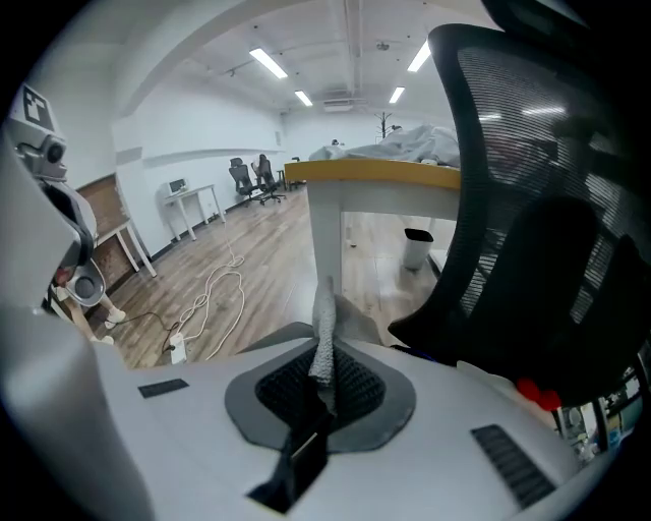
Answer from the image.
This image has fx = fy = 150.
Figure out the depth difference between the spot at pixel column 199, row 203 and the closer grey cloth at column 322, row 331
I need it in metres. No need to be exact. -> 2.2 m
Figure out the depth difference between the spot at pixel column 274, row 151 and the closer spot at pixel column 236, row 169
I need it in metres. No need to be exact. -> 1.5 m
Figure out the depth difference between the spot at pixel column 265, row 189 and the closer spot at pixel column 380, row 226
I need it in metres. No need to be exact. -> 1.4 m
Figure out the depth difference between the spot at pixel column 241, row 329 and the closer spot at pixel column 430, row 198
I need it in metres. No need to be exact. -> 0.6 m
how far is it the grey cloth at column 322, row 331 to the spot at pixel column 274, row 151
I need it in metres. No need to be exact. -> 6.0 m
